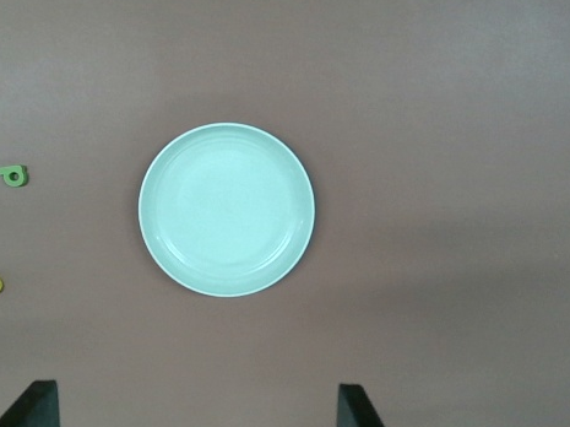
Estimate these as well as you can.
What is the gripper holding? Nothing
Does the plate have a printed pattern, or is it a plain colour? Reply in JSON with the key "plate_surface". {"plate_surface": "plain colour"}
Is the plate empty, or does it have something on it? It's empty
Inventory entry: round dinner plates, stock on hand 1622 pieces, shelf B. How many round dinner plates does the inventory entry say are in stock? The entry lists 1622 pieces in stock.
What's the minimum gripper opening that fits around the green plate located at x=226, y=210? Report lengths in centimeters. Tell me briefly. 20.0 centimeters or so.
